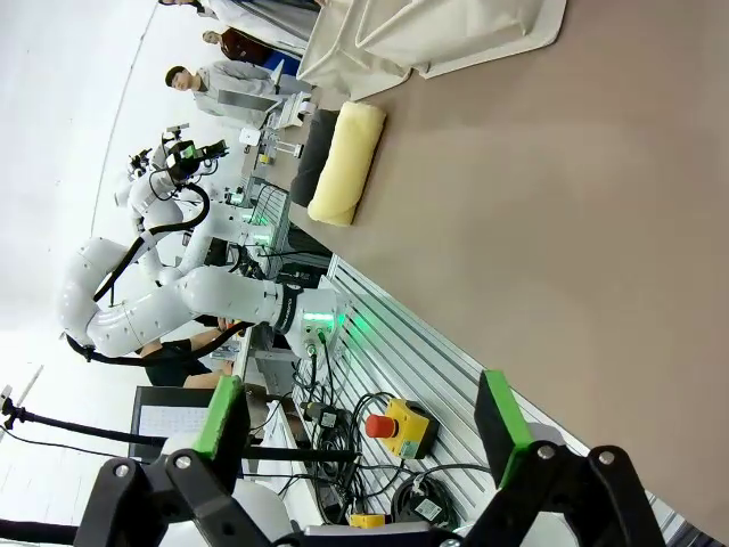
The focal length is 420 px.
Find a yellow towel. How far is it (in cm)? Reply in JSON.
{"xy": [358, 130], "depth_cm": 64.3}
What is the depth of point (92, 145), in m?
4.15
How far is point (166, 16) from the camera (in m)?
4.11
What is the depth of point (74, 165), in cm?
409.6
